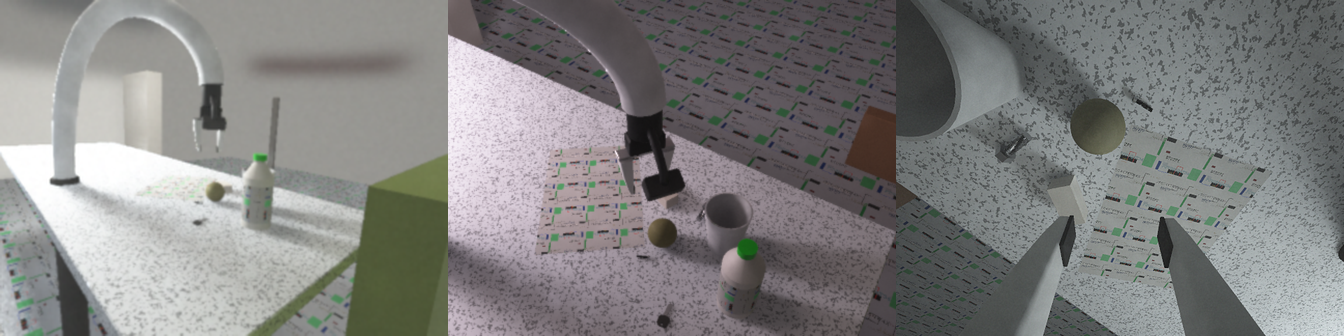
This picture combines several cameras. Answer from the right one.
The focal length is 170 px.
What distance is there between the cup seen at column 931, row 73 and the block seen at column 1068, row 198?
approximately 17.0 cm
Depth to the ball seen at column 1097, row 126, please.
approximately 15.3 cm
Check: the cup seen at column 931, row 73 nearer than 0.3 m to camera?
yes
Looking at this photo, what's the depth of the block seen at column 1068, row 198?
approximately 22.3 cm
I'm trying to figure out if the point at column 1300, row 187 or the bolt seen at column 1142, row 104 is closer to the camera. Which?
the bolt seen at column 1142, row 104
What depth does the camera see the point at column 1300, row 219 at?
approximately 28.4 cm
